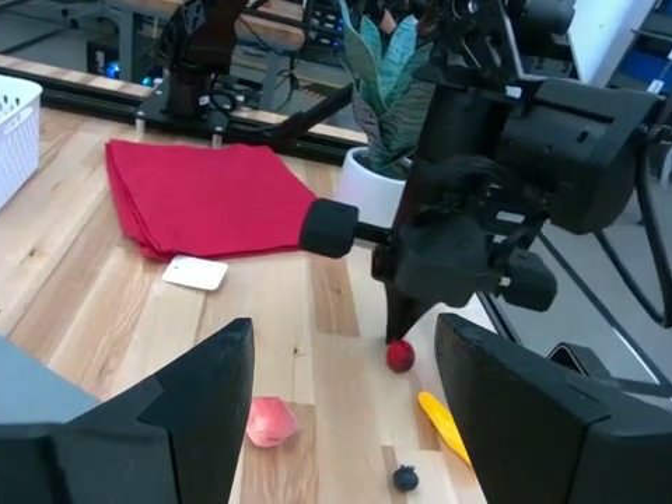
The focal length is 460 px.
If the pink berry at (270, 422) tows the dark berry at (408, 480) behind it, which way is the pair heading in the image, left or right?
Left
If the pink berry at (270, 422) were shoved sideways into the dark berry at (408, 480), which side of the pink berry at (270, 422) would take the hit, left or right, as the camera sees it?
Right
